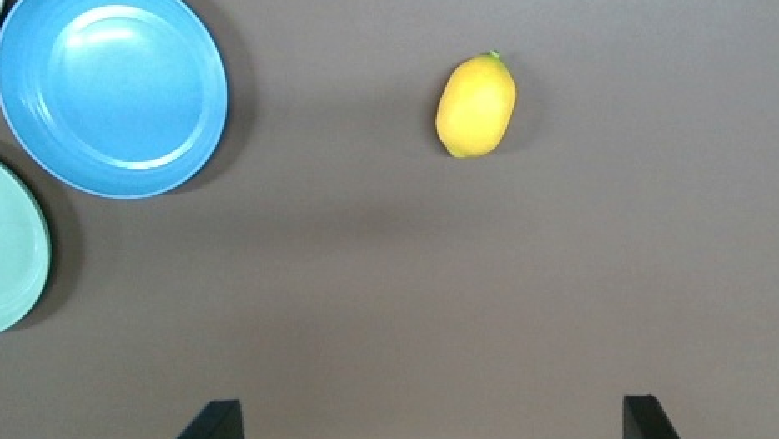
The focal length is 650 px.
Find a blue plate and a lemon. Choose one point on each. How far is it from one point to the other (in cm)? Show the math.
Blue plate: pixel (112, 92), depth ≈ 57.0 cm
Lemon: pixel (479, 94), depth ≈ 51.4 cm
Offset in the image plane ≈ 32.6 cm
Depth offset = 57.0 - 51.4 = 5.6 cm
Straight-line distance = √(offset in the image plane² + depth offset²) = √(32.6² + 5.6²) = 33.1 cm
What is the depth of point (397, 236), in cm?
61.1
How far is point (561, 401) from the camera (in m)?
0.651
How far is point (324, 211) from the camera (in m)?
0.606
